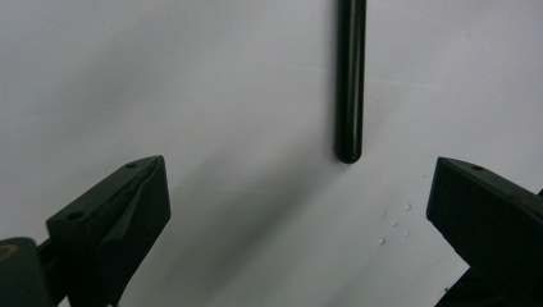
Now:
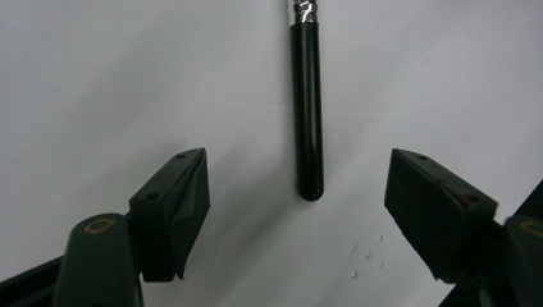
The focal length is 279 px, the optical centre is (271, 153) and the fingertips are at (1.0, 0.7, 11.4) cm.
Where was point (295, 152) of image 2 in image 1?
[335, 118]
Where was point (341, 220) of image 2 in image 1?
[373, 186]
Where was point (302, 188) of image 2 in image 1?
[340, 152]
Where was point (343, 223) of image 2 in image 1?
[376, 189]
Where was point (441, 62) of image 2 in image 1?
[480, 36]
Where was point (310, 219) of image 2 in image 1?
[345, 181]
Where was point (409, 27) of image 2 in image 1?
out of view
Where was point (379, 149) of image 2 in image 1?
[415, 119]
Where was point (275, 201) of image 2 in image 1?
[310, 162]
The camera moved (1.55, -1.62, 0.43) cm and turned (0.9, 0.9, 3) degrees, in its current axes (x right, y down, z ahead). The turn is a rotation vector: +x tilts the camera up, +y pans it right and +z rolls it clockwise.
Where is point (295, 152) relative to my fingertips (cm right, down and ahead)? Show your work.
Same point in image 1: (335, 118)
Lens distortion: small
Without the rotation = (335, 118) rotated by (-0.9, -0.9, -3) degrees = (328, 119)
Parallax in x = 328 − 295 = 33 px
Pixels from centre = 328 − 271 = 57 px
Depth = (focal length × move right − pixels from centre × move ahead) / parallax = (279 × 1.55 − 57 × 0.43) / 33 = (432.45 − 24.51) / 33 = 407.94 / 33 = 12.4 cm
Right of the camera = (x − centre x) × depth / focal length = (295 − 271) × 12.4 / 279 = 1.1 cm
Down from the camera = (y − centre y) × depth / focal length = (152 − 153) × 12.4 / 279 = 0.0 cm
Offset = (right, down, depth) − fingertips = (1.1, 0.0, 12.4) − (1.0, 0.7, 11.4) = (0.1, -0.7, 1.0) cm
Is that point where the fingertips would close? maybe
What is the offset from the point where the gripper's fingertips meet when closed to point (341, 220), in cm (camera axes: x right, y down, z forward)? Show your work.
Same point in image 1: (373, 186)
Lens distortion: small
Without the rotation = (373, 186) rotated by (-0.9, -0.9, -3) degrees = (370, 185)
Parallax in y = 185 − 220 = -35 px
Pixels from centre = 185 − 153 = 32 px
Depth = (focal length × move down − pixels from centre × move ahead) / parallax = (279 × (-1.62) − 32 × 0.43) / (-35) = (-451.98 − 13.76) / (-35) = -465.74 / (-35) = 13.3 cm
Right of the camera = (x − centre x) × depth / focal length = (341 − 271) × 13.3 / 279 = 3.3 cm
Down from the camera = (y − centre y) × depth / focal length = (220 − 153) × 13.3 / 279 = 3.2 cm
Offset = (right, down, depth) − fingertips = (3.3, 3.2, 13.3) − (1.0, 0.7, 11.4) = (2.3, 2.5, 1.9) cm
Is that point where the fingertips would close? no
